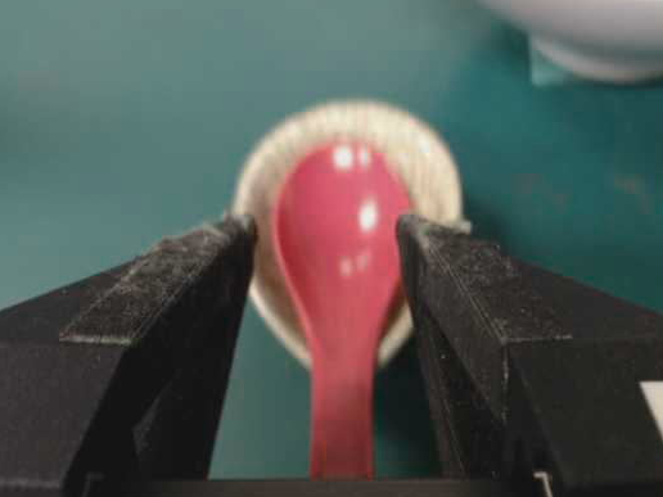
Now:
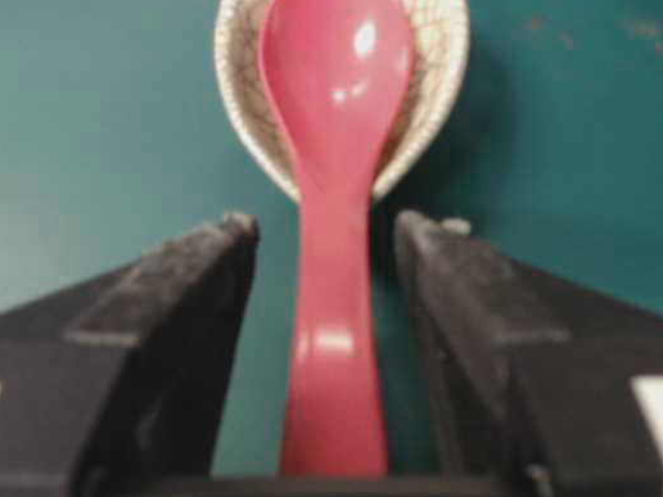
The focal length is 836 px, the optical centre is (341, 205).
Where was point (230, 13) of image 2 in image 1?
[248, 196]
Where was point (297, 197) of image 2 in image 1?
[308, 361]
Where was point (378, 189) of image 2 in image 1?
[383, 352]
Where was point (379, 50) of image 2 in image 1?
[382, 224]
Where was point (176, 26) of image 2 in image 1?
[203, 202]
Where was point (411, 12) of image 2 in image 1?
[410, 187]
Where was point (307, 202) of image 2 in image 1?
[318, 366]
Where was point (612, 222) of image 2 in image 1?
hidden
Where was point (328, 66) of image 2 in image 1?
[335, 239]
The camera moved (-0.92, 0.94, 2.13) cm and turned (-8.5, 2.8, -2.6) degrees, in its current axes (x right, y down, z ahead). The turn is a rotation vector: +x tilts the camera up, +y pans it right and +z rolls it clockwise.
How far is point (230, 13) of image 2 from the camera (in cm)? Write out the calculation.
Same point in image 1: (248, 196)
Lens distortion: small
With the camera's turn undone = (248, 196) rotated by (8.5, -2.8, 2.6) degrees = (208, 65)
Disparity in y = 65 − 13 = 52 px
Pixels from centre = 65 − 205 = -140 px
Depth = (focal length × move down − pixels from centre × move ahead) ÷ disparity = (836 × 0.94 − (-140) × 2.13) ÷ 52 = (785.84 − (-298.2)) ÷ 52 = 1084.04 ÷ 52 = 20.8 cm
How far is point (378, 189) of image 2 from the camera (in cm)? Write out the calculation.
Same point in image 1: (383, 352)
Lens distortion: small
With the camera's turn undone = (383, 352) rotated by (8.5, -2.8, 2.6) degrees = (338, 227)
Disparity in x = 338 − 378 = -40 px
Pixels from centre = 338 − 341 = -3 px
Depth = (focal length × move right − pixels from centre × move ahead) ÷ disparity = (836 × (-0.92) − (-3) × 2.13) ÷ (-40) = (-769.12 − (-6.39)) ÷ (-40) = -762.73 ÷ (-40) = 19.1 cm
